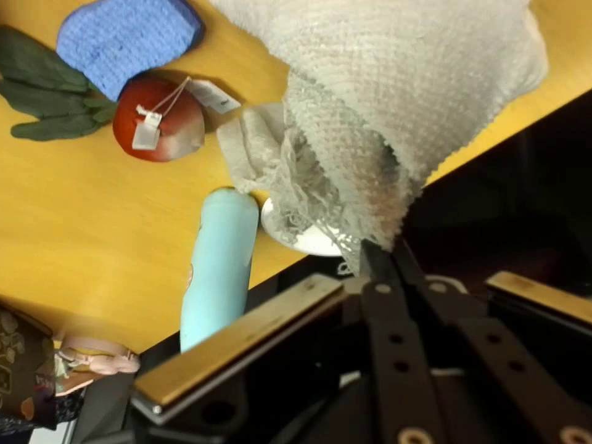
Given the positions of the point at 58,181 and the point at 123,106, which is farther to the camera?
the point at 58,181

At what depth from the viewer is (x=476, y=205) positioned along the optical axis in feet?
4.057

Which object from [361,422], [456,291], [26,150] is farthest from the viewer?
[26,150]

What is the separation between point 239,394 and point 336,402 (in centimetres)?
1.9

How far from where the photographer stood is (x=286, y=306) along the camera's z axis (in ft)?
0.381

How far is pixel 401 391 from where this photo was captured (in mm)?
77

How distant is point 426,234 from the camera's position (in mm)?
1273

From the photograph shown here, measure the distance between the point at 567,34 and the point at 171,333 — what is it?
940 millimetres

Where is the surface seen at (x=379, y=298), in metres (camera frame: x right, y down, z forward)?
(0.022, 0.020, 0.120)

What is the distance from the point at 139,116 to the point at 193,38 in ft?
0.248

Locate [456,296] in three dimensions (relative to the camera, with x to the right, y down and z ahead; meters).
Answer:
(0.044, 0.020, 0.123)

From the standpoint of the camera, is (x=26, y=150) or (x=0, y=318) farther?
(x=0, y=318)

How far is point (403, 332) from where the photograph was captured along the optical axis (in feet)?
0.320

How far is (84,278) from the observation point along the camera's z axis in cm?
81.4

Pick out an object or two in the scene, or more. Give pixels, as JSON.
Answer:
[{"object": "towel", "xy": [408, 74]}]

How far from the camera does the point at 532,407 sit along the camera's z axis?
7.2 cm

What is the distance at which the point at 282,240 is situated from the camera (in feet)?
2.053

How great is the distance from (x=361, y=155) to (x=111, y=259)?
676mm
